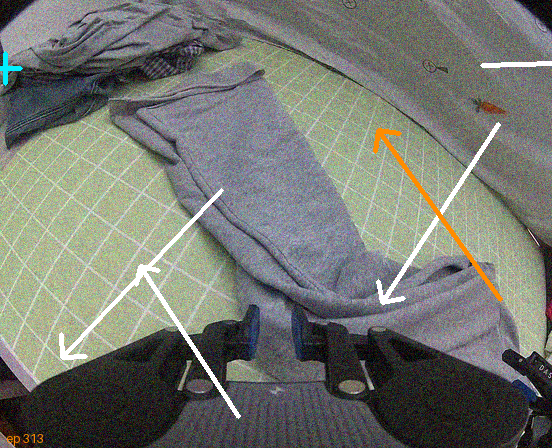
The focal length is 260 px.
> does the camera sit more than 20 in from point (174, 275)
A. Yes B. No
B. No
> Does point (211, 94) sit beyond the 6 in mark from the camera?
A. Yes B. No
A. Yes
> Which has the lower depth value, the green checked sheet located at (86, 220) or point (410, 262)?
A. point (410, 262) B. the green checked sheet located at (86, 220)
B. the green checked sheet located at (86, 220)
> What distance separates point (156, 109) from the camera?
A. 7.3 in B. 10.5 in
B. 10.5 in
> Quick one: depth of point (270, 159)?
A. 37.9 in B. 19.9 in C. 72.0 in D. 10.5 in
D. 10.5 in
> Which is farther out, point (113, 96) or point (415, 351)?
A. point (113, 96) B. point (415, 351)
A. point (113, 96)
